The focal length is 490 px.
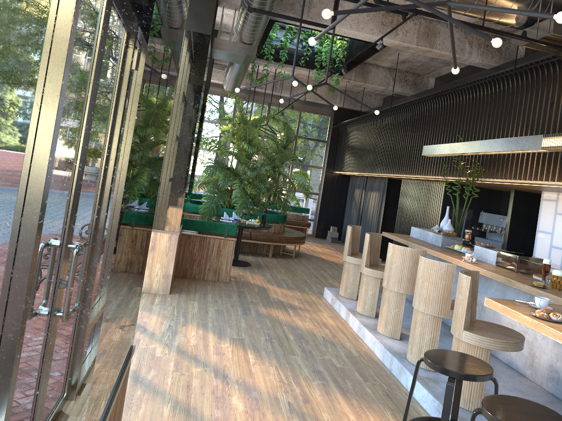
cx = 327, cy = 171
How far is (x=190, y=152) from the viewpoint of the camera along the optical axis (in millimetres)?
6064

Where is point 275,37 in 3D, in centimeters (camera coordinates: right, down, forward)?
(-107, -277, 1005)

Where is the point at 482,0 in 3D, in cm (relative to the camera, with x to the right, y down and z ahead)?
(149, -164, 467)

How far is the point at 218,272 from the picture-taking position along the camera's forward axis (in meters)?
7.14

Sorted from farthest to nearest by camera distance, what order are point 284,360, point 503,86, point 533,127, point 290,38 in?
point 290,38
point 503,86
point 533,127
point 284,360

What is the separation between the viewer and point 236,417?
3272 mm

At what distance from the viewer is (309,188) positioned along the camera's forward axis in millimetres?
14864

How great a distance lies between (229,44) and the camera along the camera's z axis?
709 cm

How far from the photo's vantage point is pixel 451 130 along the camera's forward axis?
7.97 meters

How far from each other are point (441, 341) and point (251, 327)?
81.4 inches

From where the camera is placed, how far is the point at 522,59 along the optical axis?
7.30 metres

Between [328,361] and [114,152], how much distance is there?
384 centimetres

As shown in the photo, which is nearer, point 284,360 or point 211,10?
point 284,360

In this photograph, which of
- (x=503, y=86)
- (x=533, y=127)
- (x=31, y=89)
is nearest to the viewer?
(x=31, y=89)

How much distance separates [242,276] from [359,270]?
7.01 feet

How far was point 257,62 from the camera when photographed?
1033 cm

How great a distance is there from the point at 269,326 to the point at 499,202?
5649 mm

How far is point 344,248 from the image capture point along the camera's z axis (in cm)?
680

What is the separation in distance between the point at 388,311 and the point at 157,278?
2860 millimetres

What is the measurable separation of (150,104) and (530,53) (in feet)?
25.0

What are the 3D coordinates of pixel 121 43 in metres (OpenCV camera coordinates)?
(-0.53, -0.33, 1.24)

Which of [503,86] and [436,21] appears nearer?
[503,86]

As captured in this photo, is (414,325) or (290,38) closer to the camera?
(414,325)
